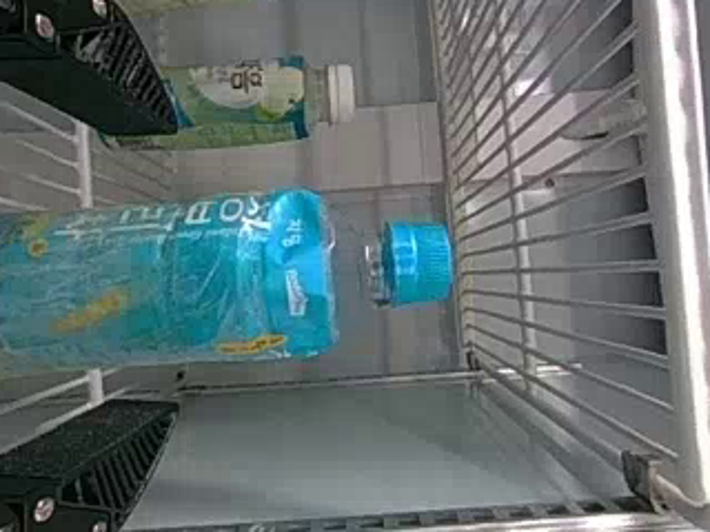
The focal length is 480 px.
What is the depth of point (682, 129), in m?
0.150
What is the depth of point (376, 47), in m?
0.500
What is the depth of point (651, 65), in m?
0.155
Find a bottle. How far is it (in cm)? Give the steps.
Position in the image: (254, 103)
Opposite edges: (226, 67), (233, 144)
Apparent span = sqrt((233 - 226)**2 + (144 - 67)**2) = 77 px
Real span ~ 5.2 cm
Distance = focal length * real span / apparent span = 480 * 5.2 / 77 = 32.4 cm
